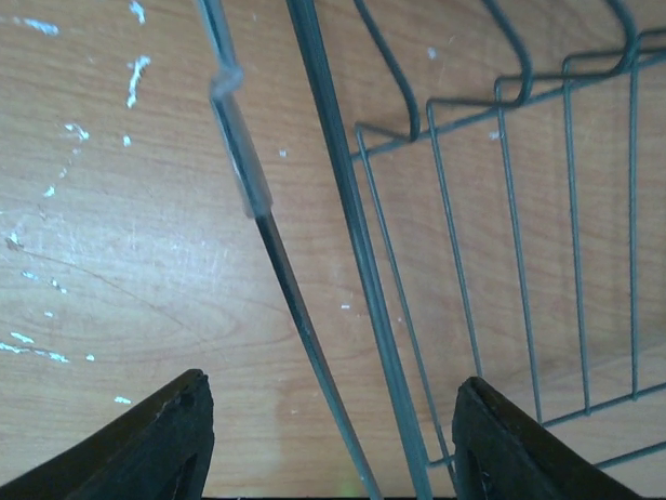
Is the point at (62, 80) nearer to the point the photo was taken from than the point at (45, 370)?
yes
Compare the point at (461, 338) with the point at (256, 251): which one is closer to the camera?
the point at (256, 251)
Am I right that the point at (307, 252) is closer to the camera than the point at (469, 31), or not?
no
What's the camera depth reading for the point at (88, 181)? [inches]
7.0 inches
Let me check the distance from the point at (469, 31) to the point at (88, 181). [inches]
6.8 inches
